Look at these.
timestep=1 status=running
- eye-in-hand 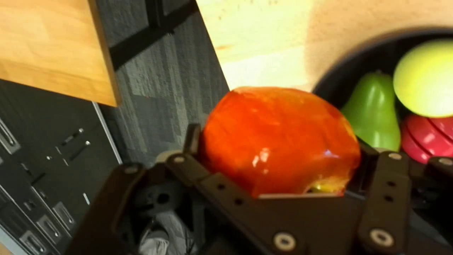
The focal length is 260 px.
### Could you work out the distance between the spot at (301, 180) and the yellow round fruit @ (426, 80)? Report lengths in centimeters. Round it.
15

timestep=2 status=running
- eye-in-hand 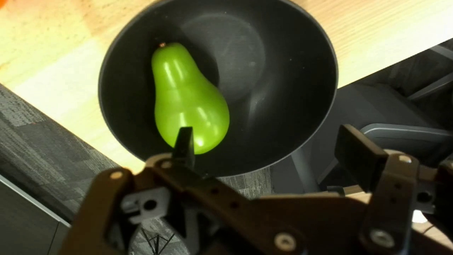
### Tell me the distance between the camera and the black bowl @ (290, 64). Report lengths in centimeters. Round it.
22

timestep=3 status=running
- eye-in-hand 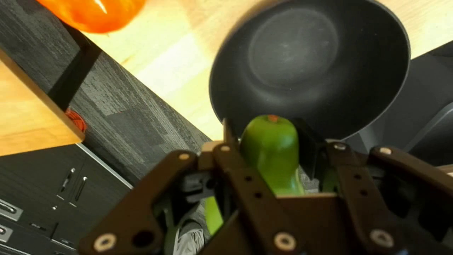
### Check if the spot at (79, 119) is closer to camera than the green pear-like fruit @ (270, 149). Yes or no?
no

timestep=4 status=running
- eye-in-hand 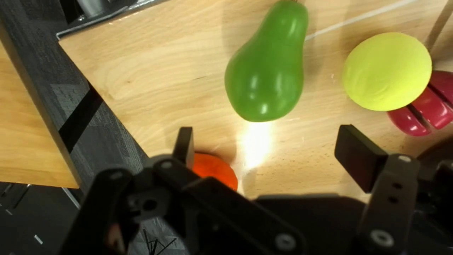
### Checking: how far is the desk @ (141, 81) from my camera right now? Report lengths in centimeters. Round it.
26

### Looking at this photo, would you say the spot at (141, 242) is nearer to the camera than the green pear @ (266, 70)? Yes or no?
no

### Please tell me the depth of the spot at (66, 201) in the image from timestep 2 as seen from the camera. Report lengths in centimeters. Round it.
180

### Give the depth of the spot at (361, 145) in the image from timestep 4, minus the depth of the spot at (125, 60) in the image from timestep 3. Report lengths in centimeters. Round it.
-16

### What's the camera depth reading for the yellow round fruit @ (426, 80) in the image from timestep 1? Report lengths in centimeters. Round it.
19

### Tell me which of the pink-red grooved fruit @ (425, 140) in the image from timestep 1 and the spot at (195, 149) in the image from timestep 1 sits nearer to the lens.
spot at (195, 149) in the image from timestep 1

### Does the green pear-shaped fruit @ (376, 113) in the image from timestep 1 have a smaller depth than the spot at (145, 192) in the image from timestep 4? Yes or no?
no

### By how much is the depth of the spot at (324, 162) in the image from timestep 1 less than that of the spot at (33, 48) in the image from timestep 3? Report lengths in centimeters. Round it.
110

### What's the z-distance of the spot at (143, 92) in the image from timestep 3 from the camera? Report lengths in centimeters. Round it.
142

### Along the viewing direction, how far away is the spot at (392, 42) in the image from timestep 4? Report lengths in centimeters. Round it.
19

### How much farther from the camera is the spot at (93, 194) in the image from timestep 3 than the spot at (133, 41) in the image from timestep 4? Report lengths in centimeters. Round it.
141

